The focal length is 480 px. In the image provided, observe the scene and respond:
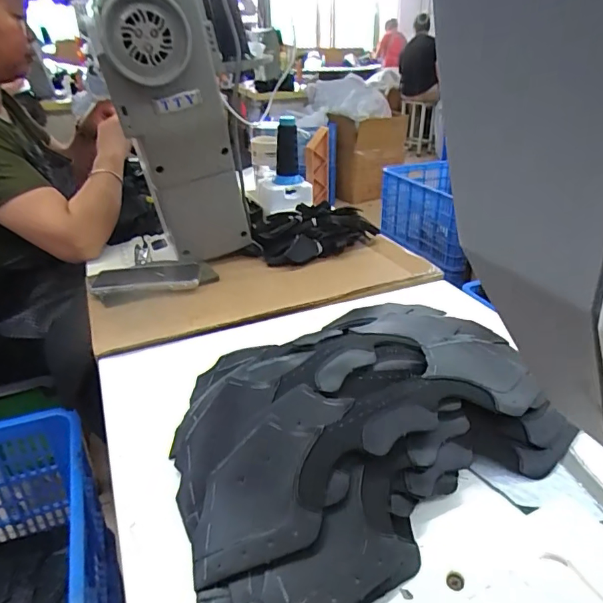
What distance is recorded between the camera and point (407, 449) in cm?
40.5

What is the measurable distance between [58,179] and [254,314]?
2.001 ft

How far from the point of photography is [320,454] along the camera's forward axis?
1.309 feet

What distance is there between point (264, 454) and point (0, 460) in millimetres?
608

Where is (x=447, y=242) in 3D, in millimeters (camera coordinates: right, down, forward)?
(577, -232, 1898)

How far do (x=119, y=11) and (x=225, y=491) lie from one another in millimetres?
563

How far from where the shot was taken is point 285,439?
1.341ft

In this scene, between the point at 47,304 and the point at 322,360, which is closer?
the point at 322,360

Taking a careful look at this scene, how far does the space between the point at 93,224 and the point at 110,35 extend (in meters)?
0.41

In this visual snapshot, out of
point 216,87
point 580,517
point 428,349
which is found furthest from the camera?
point 216,87

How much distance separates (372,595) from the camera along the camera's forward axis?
13.29 inches

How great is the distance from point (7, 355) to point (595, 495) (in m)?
1.04

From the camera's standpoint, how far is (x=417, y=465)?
1.315 ft

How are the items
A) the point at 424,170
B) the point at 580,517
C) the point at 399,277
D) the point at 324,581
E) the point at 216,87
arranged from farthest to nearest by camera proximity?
the point at 424,170 → the point at 399,277 → the point at 216,87 → the point at 580,517 → the point at 324,581

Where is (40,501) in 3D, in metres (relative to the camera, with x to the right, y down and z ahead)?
(-0.452, 0.346, 0.836)

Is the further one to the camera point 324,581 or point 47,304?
point 47,304

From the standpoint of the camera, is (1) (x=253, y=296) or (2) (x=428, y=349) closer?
(2) (x=428, y=349)

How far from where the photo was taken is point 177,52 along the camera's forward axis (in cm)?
62.2

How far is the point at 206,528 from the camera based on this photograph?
0.38m

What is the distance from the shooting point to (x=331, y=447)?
40.3cm

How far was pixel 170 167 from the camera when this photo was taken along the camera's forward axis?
726mm

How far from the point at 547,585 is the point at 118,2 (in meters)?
0.72

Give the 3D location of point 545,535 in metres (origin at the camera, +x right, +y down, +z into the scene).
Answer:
(0.188, 0.181, 0.371)
